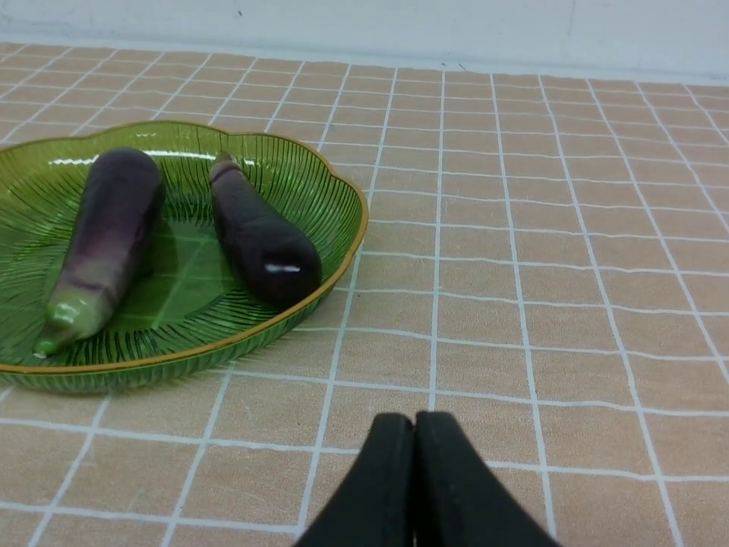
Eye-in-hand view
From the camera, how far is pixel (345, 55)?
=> The camera is 73.5 cm from pixel (345, 55).
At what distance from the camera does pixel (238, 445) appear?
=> Pixel (238, 445) sits about 29.9 cm away.
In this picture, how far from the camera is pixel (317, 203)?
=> Around 42.7 cm.
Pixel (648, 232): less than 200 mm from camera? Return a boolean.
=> False
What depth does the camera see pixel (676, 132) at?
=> I'd estimate 59.7 cm.
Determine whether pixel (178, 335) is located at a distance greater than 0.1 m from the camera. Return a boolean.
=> True
